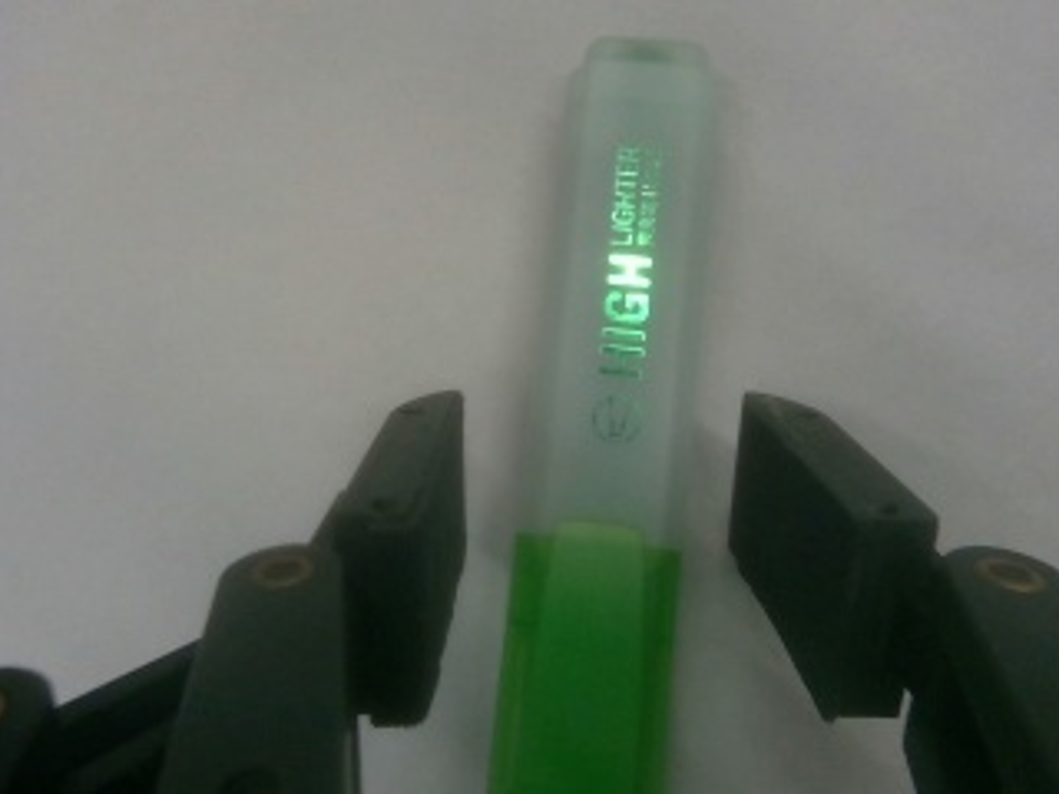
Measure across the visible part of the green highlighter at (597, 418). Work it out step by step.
Physical size: about 2.2 cm
Endpoints: (542, 414), (690, 425)
Apparent size = sqrt((690 - 542)^2 + (425 - 414)^2) = 148 px
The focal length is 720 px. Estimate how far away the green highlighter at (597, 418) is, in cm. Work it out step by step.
Depth = focal length * physical size / apparent size = 720 * 2.2 / 148 = 10.7 cm
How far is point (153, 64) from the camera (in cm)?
13.7
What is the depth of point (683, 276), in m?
0.108
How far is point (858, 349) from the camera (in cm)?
11.8
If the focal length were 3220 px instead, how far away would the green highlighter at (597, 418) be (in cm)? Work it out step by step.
Depth = focal length * physical size / apparent size = 3220 * 2.2 / 148 = 47.9 cm
